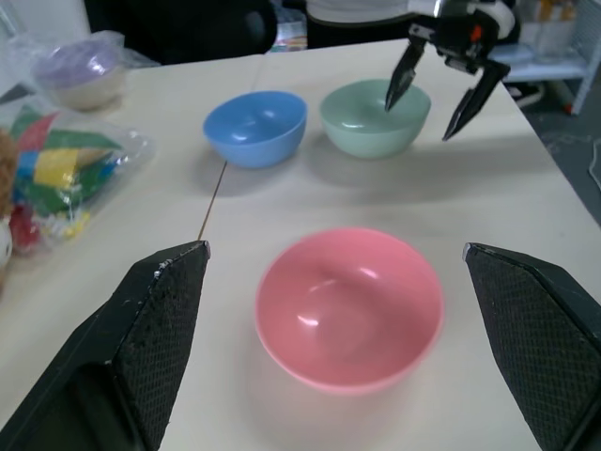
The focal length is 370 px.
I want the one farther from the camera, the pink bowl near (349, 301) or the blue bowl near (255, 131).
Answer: The blue bowl.
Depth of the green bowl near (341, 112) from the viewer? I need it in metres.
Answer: 0.452 meters.
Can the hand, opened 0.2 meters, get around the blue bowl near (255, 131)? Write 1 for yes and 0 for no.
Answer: 1
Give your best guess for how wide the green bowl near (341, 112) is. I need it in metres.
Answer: 0.114 meters.
